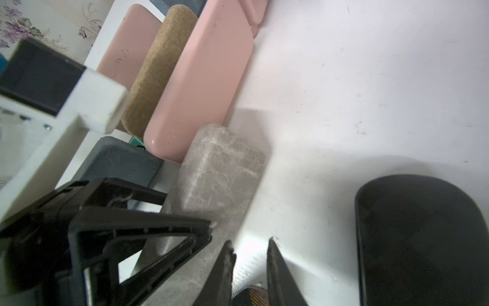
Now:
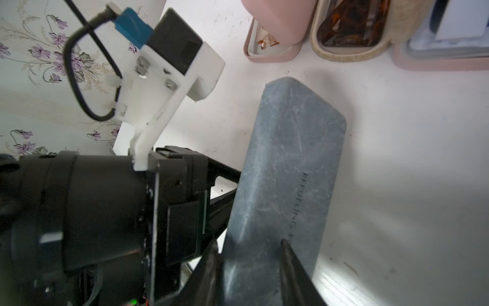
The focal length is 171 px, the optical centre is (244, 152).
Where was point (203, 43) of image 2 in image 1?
moved
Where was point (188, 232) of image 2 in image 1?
moved
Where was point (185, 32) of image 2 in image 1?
moved
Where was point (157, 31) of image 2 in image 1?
moved
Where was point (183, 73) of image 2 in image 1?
moved
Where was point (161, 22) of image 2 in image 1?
moved
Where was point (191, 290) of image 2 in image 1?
on the gripper
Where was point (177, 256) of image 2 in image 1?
on the gripper
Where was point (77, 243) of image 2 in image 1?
on the gripper
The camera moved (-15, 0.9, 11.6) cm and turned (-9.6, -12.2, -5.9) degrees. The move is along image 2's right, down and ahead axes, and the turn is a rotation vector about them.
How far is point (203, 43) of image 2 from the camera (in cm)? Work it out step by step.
In image 1: it moved, so can't triangulate
Estimated depth ~ 11.2 cm
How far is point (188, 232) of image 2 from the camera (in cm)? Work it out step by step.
In image 1: it moved, so can't triangulate
Estimated depth ~ 8.8 cm
